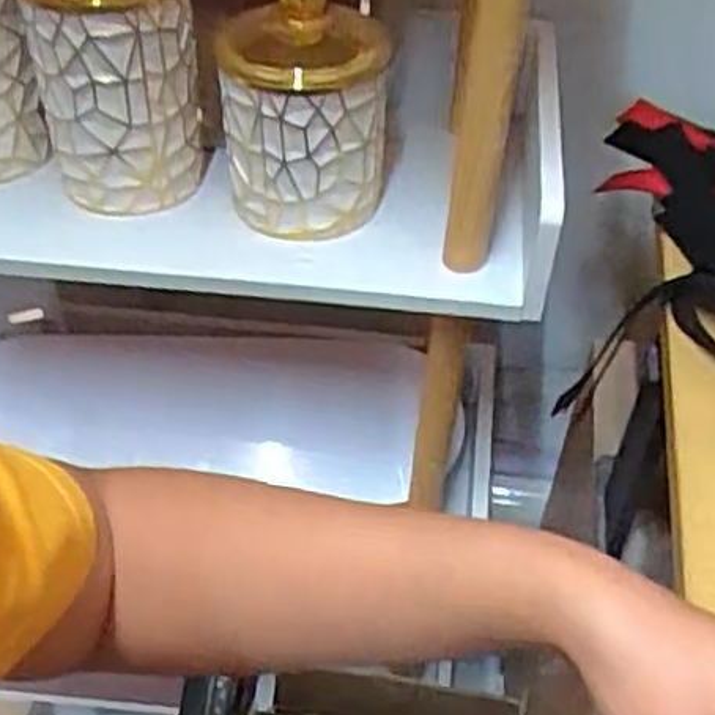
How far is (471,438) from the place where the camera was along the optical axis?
1.007 metres

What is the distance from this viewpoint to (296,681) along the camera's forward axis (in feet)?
3.031

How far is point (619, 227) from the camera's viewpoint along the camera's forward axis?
2.927 ft

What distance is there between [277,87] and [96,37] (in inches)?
4.88

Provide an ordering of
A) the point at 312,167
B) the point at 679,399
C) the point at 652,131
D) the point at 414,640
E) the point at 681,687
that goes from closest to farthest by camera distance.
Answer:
the point at 681,687 < the point at 414,640 < the point at 679,399 < the point at 312,167 < the point at 652,131

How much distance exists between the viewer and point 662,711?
1.079 feet

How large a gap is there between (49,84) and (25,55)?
1.87 inches

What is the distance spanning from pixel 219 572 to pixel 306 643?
4.5cm

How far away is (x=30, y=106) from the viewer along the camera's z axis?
71.2 centimetres

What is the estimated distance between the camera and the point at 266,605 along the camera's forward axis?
1.253 feet

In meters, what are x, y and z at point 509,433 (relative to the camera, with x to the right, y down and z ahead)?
(0.173, 0.088, 1.143)

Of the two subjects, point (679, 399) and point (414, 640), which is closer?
point (414, 640)

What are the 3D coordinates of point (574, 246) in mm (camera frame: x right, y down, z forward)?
(196, -100, 926)

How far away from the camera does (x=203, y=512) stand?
389mm

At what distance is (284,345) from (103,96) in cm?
30.9

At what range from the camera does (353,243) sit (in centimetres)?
65.8

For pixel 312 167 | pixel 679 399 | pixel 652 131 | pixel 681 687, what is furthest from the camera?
pixel 652 131

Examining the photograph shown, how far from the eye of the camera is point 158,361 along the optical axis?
881mm

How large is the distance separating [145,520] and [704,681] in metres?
0.215

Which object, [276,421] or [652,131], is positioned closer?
[652,131]

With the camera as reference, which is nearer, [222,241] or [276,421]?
[222,241]

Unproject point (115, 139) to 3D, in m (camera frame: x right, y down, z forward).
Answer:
(-0.157, -0.140, 0.657)

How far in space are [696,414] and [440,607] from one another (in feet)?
0.742
